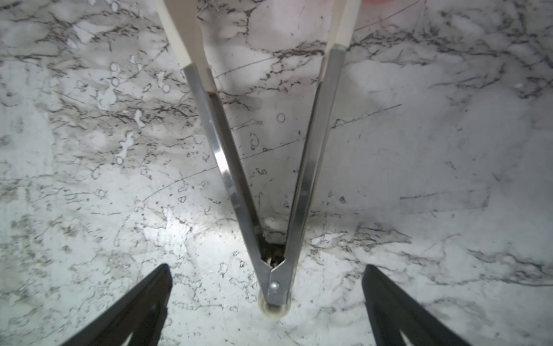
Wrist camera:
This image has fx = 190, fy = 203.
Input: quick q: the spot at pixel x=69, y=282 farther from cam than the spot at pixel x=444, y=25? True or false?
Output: true
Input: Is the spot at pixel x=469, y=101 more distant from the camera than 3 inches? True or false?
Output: true
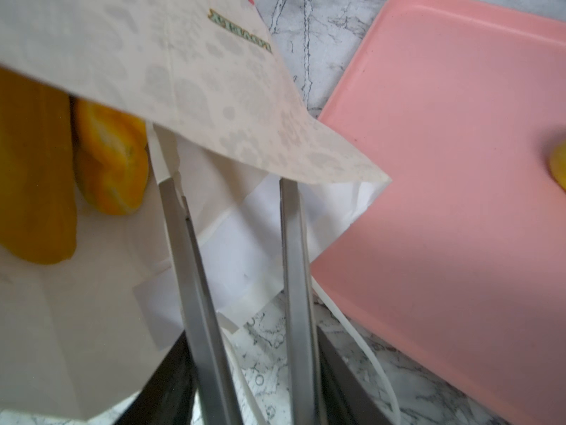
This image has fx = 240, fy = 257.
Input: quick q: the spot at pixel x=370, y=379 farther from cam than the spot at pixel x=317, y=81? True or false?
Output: false
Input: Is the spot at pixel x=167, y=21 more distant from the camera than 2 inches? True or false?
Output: true
